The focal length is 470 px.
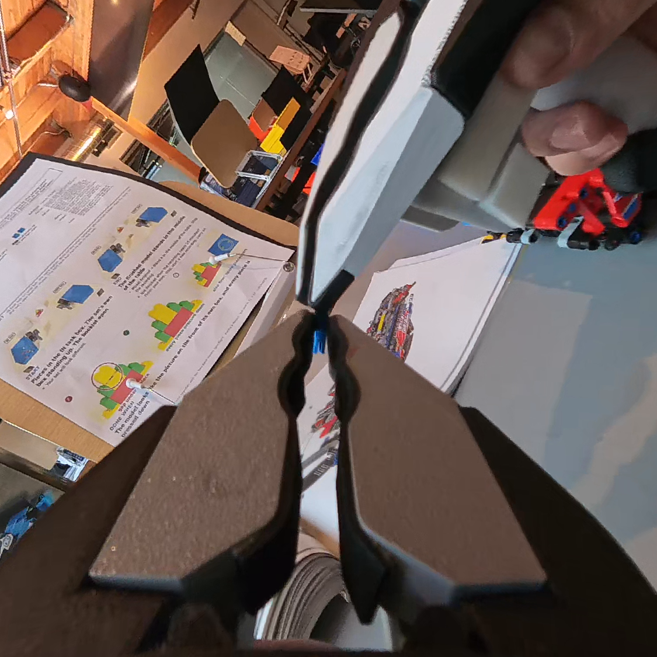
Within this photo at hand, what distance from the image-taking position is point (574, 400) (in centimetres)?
21.6

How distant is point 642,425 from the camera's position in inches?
7.26

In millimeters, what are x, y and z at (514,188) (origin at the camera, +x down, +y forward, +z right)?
(-41, 147, 56)

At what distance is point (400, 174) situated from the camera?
0.424 feet

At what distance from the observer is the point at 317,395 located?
0.417 meters

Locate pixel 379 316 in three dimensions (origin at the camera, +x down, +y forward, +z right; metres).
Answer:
(-0.008, 0.439, 0.046)

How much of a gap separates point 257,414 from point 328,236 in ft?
0.220

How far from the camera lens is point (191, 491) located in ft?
0.245

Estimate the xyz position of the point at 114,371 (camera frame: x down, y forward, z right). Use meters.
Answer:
(0.047, 0.470, -0.218)

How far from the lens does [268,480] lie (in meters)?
0.077

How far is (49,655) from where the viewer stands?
0.053m

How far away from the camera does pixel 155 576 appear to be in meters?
0.062

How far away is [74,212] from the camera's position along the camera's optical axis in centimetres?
58.9
